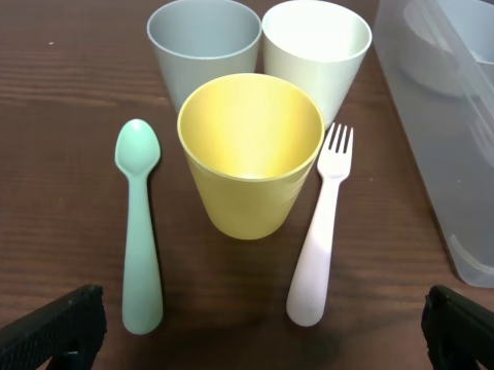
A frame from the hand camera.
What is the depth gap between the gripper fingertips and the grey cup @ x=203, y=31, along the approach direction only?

20.6cm

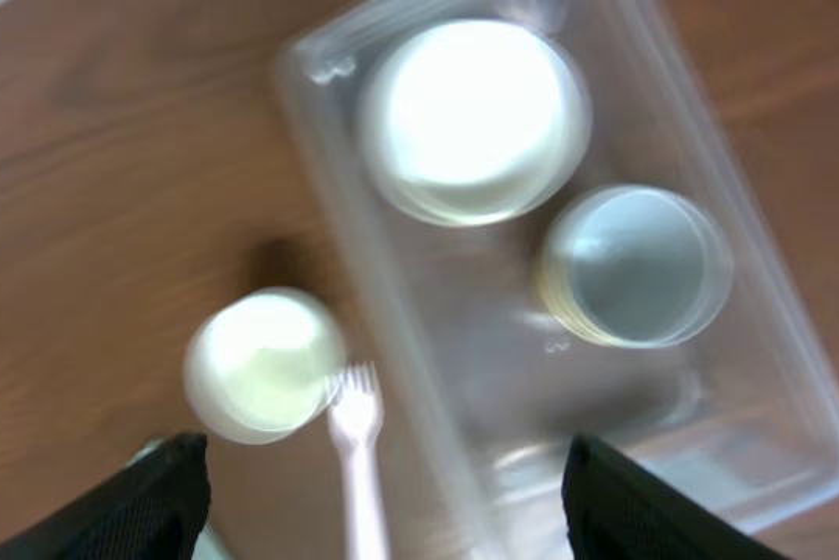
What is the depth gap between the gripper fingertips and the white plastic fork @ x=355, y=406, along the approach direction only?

20.8cm

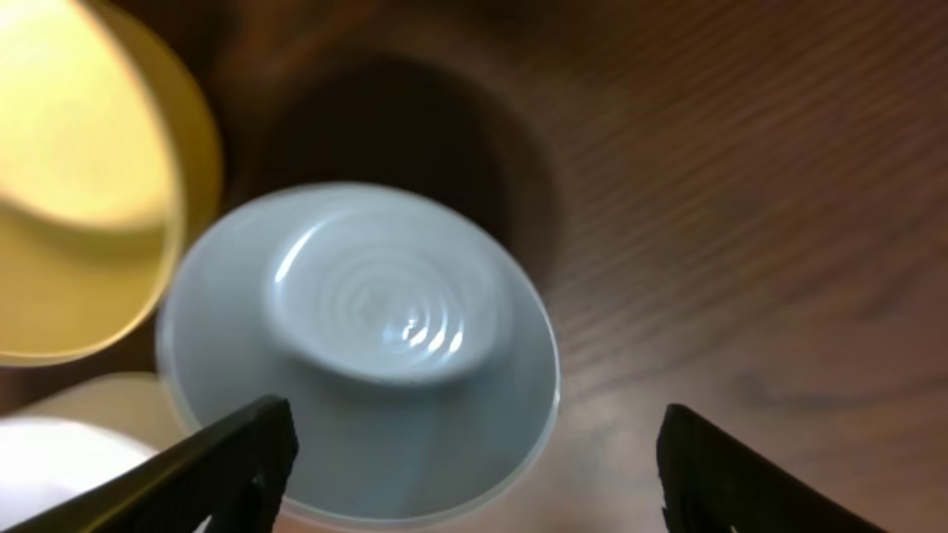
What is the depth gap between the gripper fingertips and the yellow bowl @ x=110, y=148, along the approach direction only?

9.7cm

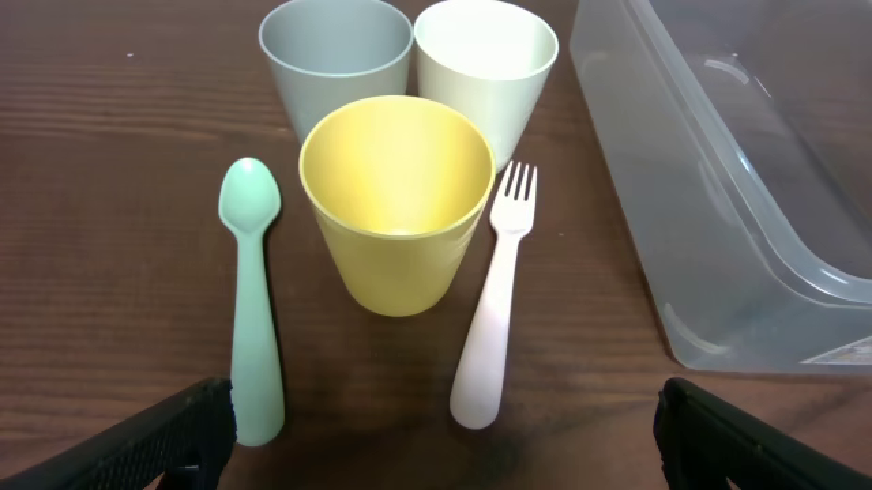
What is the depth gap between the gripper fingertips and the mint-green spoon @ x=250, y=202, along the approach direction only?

15.9cm

